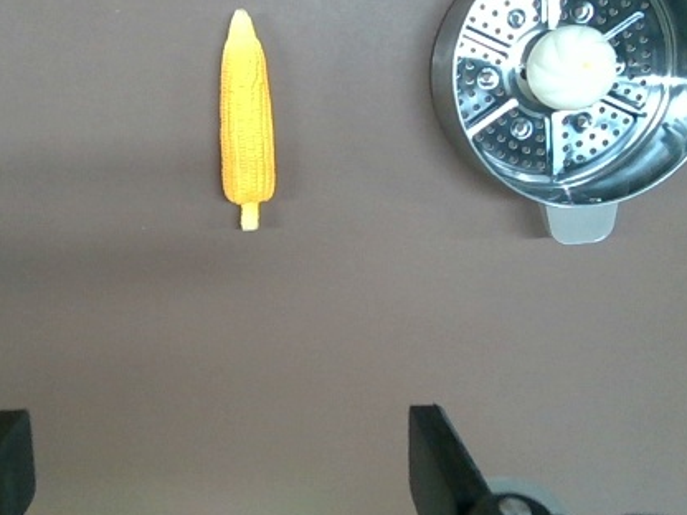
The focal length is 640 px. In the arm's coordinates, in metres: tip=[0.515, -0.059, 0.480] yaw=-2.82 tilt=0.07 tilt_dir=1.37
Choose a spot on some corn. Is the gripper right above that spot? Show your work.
Corn: at (248, 141)
Where the gripper would land: (265, 164)
Error right in the image ≈ -0.015 m
Error up in the image ≈ 0.023 m
Image right, in the arm's axes = (cos(yaw), sin(yaw)) = (cos(-2.82), sin(-2.82)) = (-0.949, -0.316)
Image up, in the arm's axes = (-sin(yaw), cos(yaw)) = (0.316, -0.949)
Move = error right × image right + error up × image up = -0.015 × (-0.949, -0.316) + 0.023 × (0.316, -0.949) = (0.022, -0.017) m
Target = tip + move = (0.515, -0.059) + (0.022, -0.017) = (0.537, -0.076) m
Distance to move = √(0.022² + (-0.017)²) = 0.028 m
Lined up (within 0.02 m)? 0.028 ≥ 0.02, so no
